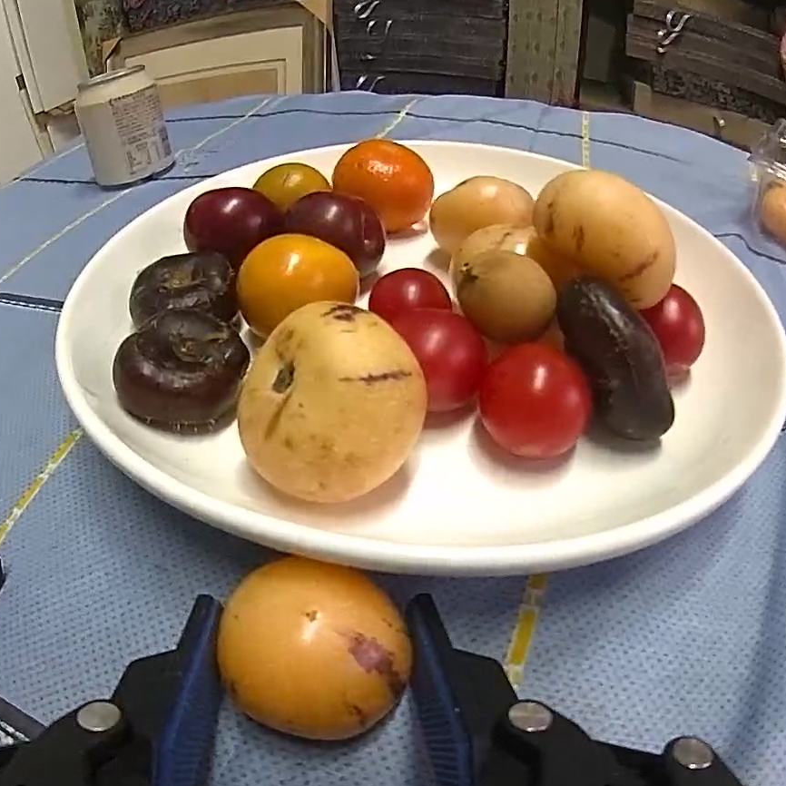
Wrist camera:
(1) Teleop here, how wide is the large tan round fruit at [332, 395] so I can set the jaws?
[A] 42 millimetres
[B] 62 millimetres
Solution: [A]
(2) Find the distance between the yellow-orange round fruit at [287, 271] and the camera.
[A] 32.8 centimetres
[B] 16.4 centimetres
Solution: [B]
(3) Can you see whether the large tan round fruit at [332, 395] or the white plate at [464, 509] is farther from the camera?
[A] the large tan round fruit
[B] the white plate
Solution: [B]
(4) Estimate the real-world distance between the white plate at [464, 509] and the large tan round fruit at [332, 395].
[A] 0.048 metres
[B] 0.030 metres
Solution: [A]
